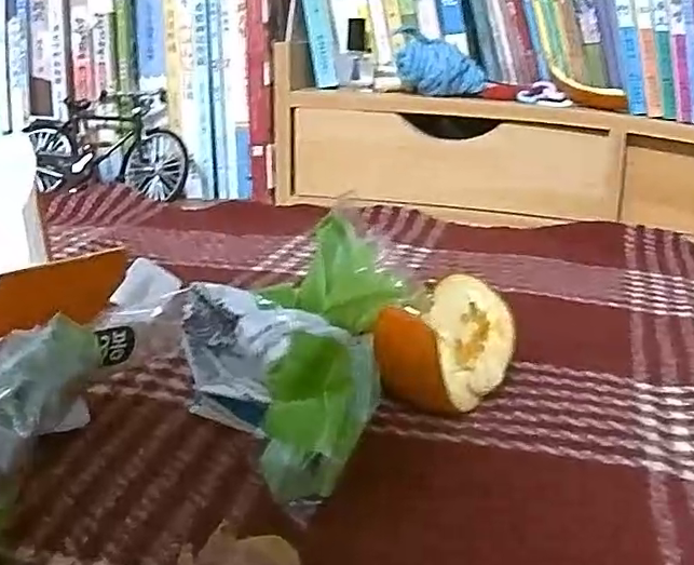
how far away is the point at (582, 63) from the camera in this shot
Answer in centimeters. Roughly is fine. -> approximately 61 cm
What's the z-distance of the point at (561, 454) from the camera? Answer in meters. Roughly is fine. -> approximately 0.26 m
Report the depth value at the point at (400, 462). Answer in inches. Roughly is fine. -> approximately 10 in
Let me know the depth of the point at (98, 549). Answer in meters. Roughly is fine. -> approximately 0.20 m
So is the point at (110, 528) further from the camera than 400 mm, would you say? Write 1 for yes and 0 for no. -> 0
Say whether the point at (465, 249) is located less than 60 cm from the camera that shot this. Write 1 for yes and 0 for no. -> 1
